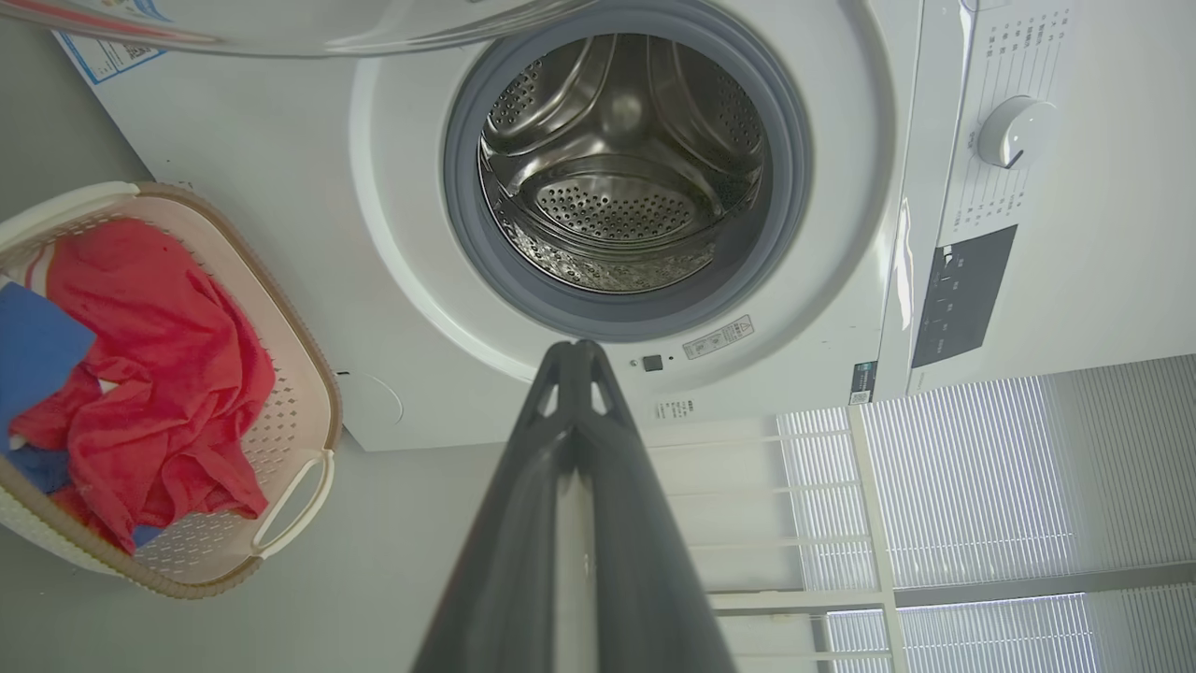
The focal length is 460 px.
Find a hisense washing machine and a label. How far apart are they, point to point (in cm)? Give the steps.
Hisense washing machine: pixel (641, 176), depth ~ 80.3 cm
Label: pixel (736, 330), depth ~ 51.8 cm
Offset across the image ~ 27.7 cm
Depth offset = 80.3 - 51.8 = 28.5 cm
Total distance = sqrt(offset across the image**2 + depth offset**2) = sqrt(27.7**2 + 28.5**2) = 39.7 cm
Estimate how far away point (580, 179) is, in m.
0.818
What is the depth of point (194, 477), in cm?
38.5
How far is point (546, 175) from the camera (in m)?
0.822
